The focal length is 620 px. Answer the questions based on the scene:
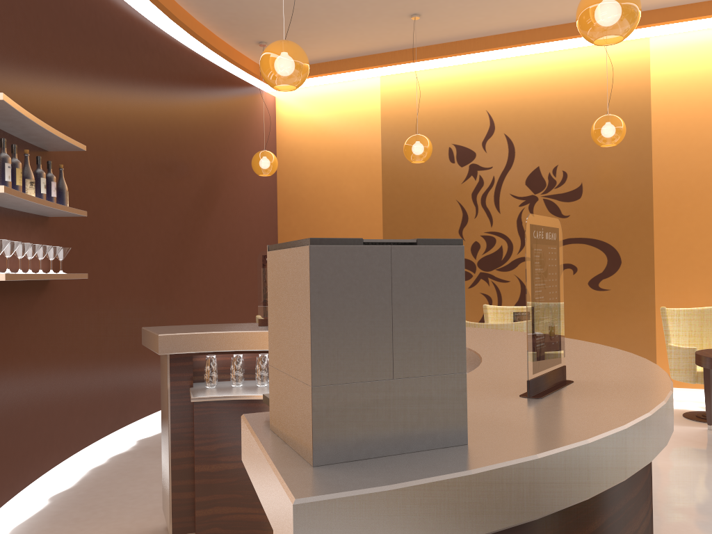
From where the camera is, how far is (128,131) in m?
5.43

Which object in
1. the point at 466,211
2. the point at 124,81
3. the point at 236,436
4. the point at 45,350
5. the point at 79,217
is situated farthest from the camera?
the point at 466,211

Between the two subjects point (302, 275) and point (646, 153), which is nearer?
point (302, 275)

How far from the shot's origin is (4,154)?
324 cm

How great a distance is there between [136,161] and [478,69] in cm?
414

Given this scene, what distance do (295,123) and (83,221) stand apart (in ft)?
13.6

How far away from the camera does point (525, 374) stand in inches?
66.4

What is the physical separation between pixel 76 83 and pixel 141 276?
5.81 feet

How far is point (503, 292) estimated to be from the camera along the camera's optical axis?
7246 millimetres

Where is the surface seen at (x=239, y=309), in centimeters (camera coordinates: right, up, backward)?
(-141, -51, -746)

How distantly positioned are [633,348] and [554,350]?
5827mm

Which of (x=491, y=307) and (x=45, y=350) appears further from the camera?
(x=491, y=307)

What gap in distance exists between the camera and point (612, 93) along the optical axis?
6.80 metres

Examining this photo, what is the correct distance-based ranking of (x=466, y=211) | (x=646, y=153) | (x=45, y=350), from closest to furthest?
(x=45, y=350), (x=646, y=153), (x=466, y=211)

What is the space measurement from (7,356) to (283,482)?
131 inches

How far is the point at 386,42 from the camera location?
23.1ft

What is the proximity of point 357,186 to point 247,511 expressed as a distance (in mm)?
5534

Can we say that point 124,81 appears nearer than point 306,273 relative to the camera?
No

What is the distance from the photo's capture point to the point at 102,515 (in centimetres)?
358

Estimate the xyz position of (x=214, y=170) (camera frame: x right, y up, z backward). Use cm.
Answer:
(-161, 110, -700)

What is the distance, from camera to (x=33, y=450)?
3896 mm

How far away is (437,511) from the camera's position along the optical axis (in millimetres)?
856

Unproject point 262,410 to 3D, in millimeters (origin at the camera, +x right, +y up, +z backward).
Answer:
(-440, -675, -2898)
